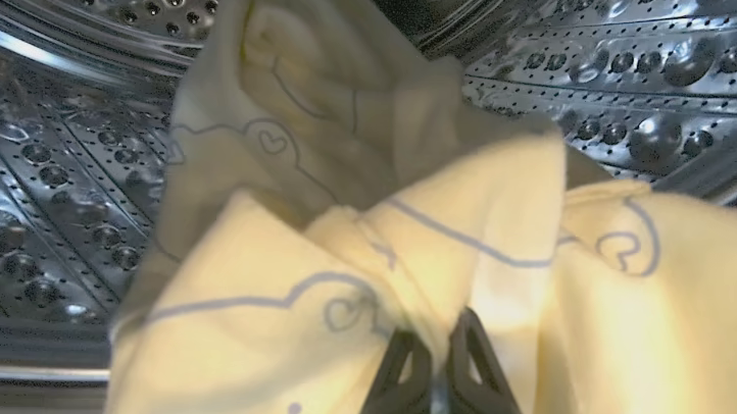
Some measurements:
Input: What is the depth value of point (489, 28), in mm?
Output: Point (489, 28) lies at roughly 329mm from the camera.
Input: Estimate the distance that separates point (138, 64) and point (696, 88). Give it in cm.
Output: A straight line from point (138, 64) to point (696, 88) would be 34cm long.
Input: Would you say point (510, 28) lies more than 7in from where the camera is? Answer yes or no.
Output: yes
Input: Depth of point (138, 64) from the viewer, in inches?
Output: The camera is separated from point (138, 64) by 14in.
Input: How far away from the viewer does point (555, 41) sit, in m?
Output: The camera sees point (555, 41) at a depth of 0.30m.
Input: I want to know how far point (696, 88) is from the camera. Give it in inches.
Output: In camera coordinates, point (696, 88) has a depth of 9in.
